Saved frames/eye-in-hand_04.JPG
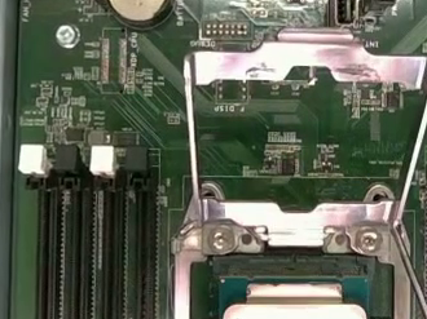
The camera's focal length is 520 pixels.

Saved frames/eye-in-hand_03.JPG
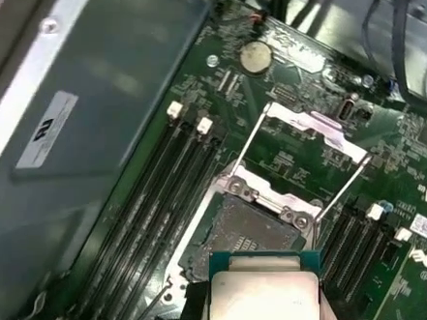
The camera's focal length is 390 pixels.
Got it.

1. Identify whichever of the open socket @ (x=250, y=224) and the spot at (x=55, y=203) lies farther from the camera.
the open socket @ (x=250, y=224)
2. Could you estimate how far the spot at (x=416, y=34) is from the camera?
approximately 0.252 meters
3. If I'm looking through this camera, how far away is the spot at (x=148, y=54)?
approximately 0.191 meters
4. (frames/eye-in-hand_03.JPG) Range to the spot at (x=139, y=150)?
approximately 0.248 meters
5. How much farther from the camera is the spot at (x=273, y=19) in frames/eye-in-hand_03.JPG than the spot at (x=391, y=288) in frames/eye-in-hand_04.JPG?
0.082 meters
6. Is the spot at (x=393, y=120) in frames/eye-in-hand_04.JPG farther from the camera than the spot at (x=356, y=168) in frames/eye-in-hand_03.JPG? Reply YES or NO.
NO
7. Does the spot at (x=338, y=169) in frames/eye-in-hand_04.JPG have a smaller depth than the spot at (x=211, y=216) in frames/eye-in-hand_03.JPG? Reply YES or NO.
YES
